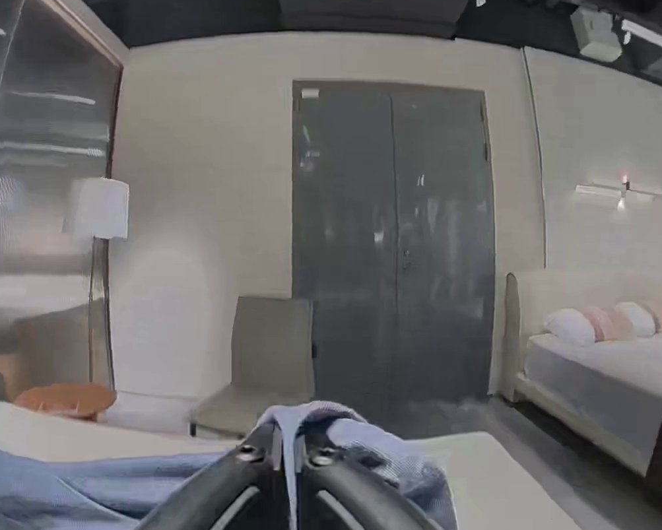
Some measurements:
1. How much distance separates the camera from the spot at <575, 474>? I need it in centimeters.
Its depth is about 139.6 centimeters.
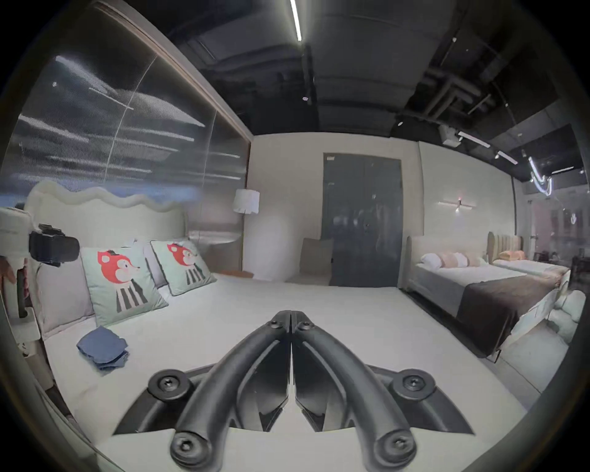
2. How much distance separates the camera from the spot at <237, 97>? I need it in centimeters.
Its depth is about 285.2 centimeters.
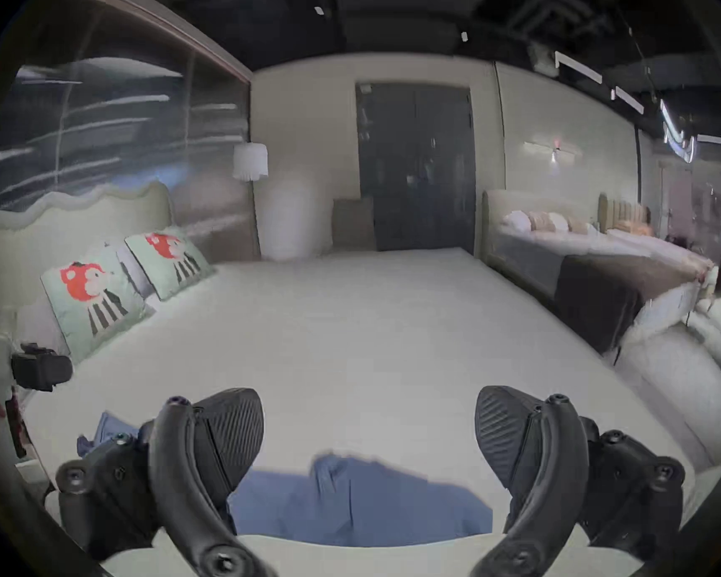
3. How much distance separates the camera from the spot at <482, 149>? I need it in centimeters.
Its depth is about 238.7 centimeters.
